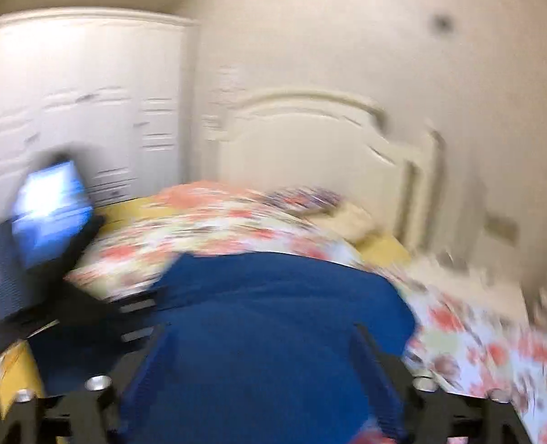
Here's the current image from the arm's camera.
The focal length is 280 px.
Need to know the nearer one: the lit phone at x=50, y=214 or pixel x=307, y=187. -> lit phone at x=50, y=214
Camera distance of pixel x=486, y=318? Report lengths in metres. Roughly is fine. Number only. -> 0.40
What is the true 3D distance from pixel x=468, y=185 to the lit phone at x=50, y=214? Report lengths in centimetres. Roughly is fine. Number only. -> 131
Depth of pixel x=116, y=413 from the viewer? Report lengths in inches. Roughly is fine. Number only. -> 2
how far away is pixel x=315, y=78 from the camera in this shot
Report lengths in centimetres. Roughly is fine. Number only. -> 138
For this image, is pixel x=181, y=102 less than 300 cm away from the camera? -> yes
